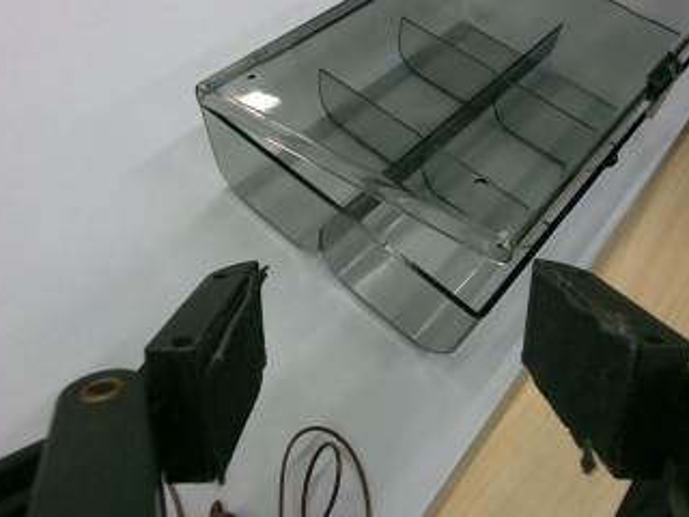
Prompt: i need the depth for pixel (414, 313)
[inches] No need to be exact.
Response: 6

Prompt: Which is at less depth: pixel (567, 306) or pixel (500, 382)?
Response: pixel (567, 306)

Prompt: How far are pixel (405, 89) and pixel (24, 261) from each other in inches? No need to be exact.
Response: 8

